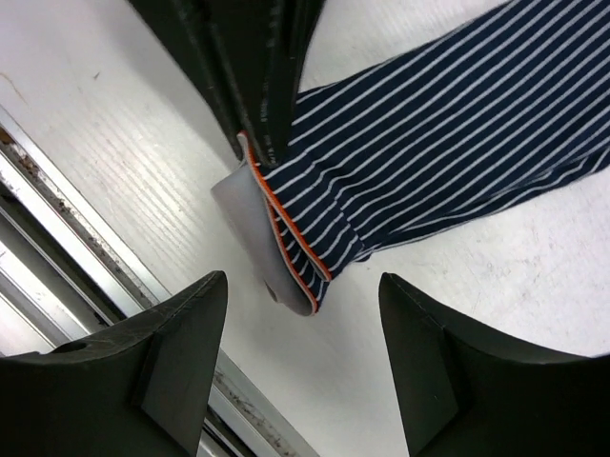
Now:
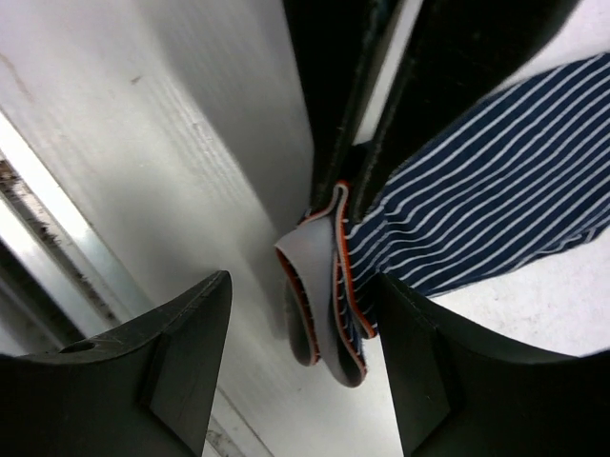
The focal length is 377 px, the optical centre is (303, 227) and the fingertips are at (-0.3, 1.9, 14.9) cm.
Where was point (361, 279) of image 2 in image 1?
[303, 220]
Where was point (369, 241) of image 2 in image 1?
[296, 183]
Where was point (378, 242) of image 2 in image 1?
[313, 186]
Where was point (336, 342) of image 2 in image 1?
[285, 273]
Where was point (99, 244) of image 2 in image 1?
[99, 217]
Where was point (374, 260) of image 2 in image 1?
[314, 203]
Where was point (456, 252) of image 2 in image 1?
[413, 192]
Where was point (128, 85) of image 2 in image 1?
[94, 81]
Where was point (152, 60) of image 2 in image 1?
[107, 56]
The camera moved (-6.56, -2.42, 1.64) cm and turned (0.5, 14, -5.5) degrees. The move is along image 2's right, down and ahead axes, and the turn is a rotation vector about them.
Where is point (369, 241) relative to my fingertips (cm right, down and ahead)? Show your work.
In image 1: (296, 183)
Lens distortion: small
Without the rotation = (296, 183) rotated by (-0.5, -14, 5.5) degrees = (206, 180)
Disparity in x = 206 - 369 = -163 px
Pixels from centre = 206 - 303 = -97 px
Depth = (focal length * move right - pixels from centre * move ahead) / disparity = (377 * (-6.56) - (-97) * 1.64) / (-163) = (-2473.12 - (-159.08)) / (-163) = -2314.04 / (-163) = 14.2 cm
Right of the camera = (x - centre x) * depth / focal length = (369 - 303) * 14.2 / 377 = 2.5 cm
Down from the camera = (y - centre y) * depth / focal length = (241 - 227) * 14.2 / 377 = 0.5 cm
Offset = (right, down, depth) - fingertips = (2.5, 0.5, 14.2) - (-0.3, 1.9, 14.9) = (2.8, -1.4, -0.7) cm
Between the fingers? maybe
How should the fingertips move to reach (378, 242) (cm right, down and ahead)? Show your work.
In image 1: (313, 186)
Lens distortion: small
Without the rotation = (313, 186) rotated by (-0.5, -14, 5.5) degrees = (224, 185)
Disparity in x = 224 - 378 = -154 px
Pixels from centre = 224 - 303 = -79 px
Depth = (focal length * move right - pixels from centre * move ahead) / disparity = (377 * (-6.56) - (-79) * 1.64) / (-154) = (-2473.12 - (-129.56)) / (-154) = -2343.56 / (-154) = 15.2 cm
Right of the camera = (x - centre x) * depth / focal length = (378 - 303) * 15.2 / 377 = 3.0 cm
Down from the camera = (y - centre y) * depth / focal length = (242 - 227) * 15.2 / 377 = 0.6 cm
Offset = (right, down, depth) - fingertips = (3.0, 0.6, 15.2) - (-0.3, 1.9, 14.9) = (3.3, -1.3, 0.3) cm
Between the fingers? maybe
